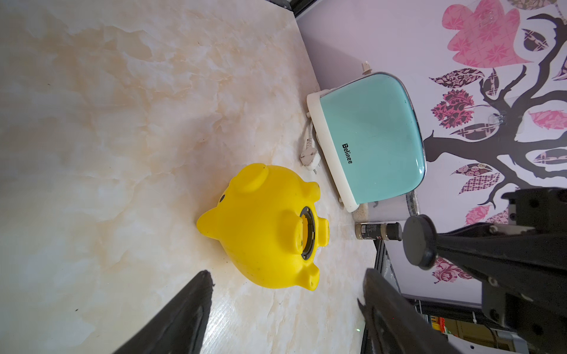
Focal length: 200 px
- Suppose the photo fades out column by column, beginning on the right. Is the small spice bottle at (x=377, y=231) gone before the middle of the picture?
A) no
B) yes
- B
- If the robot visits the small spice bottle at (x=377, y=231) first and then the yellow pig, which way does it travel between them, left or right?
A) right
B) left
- B
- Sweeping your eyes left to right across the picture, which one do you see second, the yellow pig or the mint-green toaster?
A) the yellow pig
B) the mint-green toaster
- B
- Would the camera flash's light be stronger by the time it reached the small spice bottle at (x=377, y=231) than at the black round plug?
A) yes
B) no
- B
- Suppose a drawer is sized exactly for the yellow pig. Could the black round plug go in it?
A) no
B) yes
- B
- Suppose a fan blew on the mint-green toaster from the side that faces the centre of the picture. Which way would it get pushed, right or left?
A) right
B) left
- A
